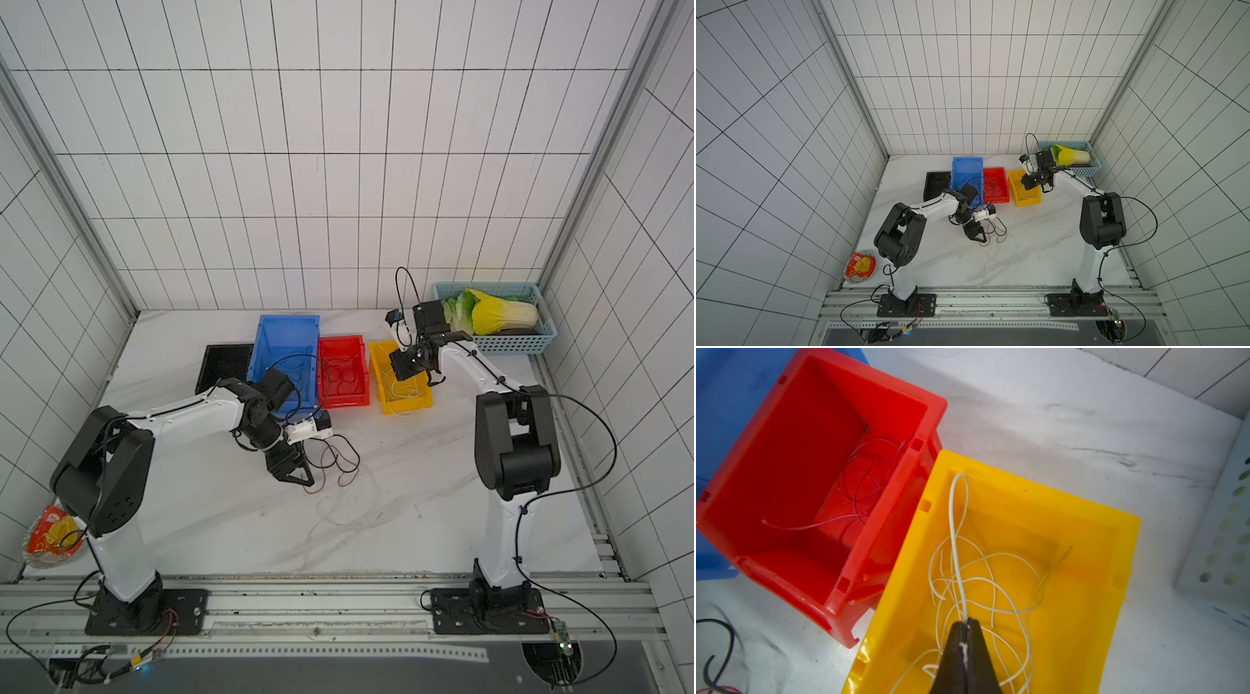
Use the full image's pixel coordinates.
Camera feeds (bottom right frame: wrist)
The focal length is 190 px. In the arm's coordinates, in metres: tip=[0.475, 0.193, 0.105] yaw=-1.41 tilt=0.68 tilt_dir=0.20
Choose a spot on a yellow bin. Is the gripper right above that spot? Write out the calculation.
Yellow bin: at (1085, 515)
Spot straight below the gripper: (969, 602)
Gap right in the image ≈ 0.066 m
Gap up in the image ≈ 0.055 m
Image right, in the arm's axes = (cos(yaw), sin(yaw)) = (cos(-1.41), sin(-1.41)) = (0.160, -0.987)
Image up, in the arm's axes = (-sin(yaw), cos(yaw)) = (0.987, 0.160)
Move = gap right * image right + gap up * image up = 0.066 * (0.160, -0.987) + 0.055 * (0.987, 0.160) = (0.065, -0.056) m
Target = tip + move = (0.475, 0.193) + (0.065, -0.056) = (0.540, 0.137) m
Length of the move = sqrt(0.065^2 + (-0.056)^2) = 0.086 m
Lined up (within 0.02 m)? 0.086 >= 0.02, so no
